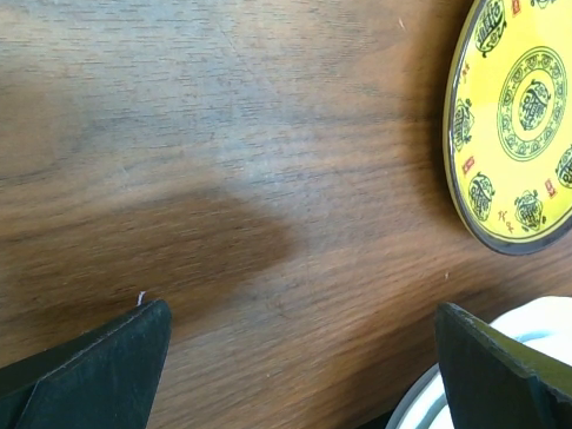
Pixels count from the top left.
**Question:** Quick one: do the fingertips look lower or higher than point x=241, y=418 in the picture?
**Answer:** higher

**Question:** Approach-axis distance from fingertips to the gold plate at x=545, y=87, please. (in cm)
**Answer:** 12.7

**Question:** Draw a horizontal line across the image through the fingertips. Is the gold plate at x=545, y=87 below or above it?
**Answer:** above

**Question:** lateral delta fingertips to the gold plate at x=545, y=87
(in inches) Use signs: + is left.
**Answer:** -4.7

